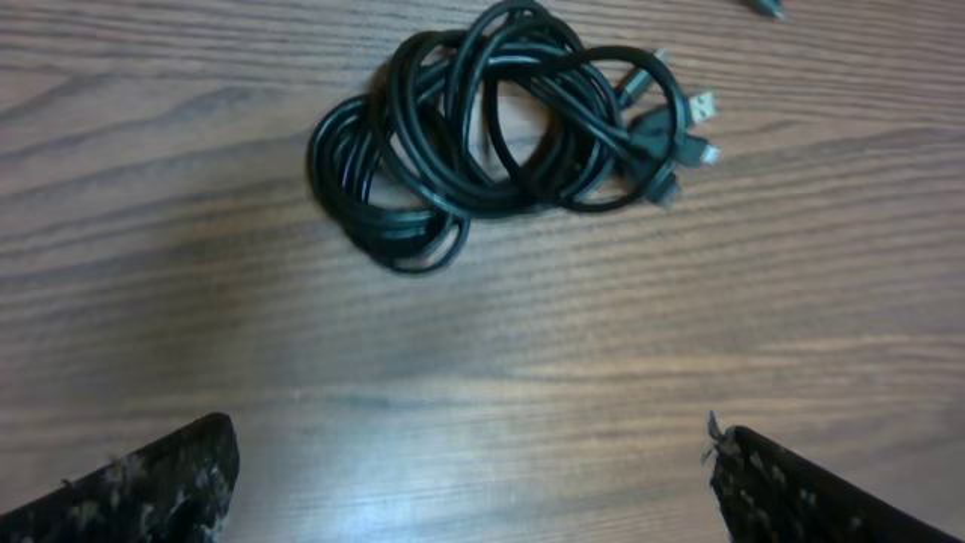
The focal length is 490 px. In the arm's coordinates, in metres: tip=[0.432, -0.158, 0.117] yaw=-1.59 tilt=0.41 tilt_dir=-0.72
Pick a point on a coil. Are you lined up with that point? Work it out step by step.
Coil: at (483, 136)
Where the gripper would land: (404, 310)
Gap right in the picture ~ 0.034 m
Gap up in the picture ~ 0.075 m
Picture right, in the arm's axes = (cos(yaw), sin(yaw)) = (cos(-1.59), sin(-1.59)) = (-0.019, -1.000)
Picture up, in the arm's axes = (-sin(yaw), cos(yaw)) = (1.000, -0.019)
Move = gap right * picture right + gap up * picture up = 0.034 * (-0.019, -1.000) + 0.075 * (1.000, -0.019) = (0.074, -0.035) m
Goal = tip + move = (0.432, -0.158) + (0.074, -0.035) = (0.506, -0.193) m
Distance to move = sqrt(0.074**2 + (-0.035)**2) = 0.082 m
Lined up (within 0.02 m)? 0.082 >= 0.02, so no
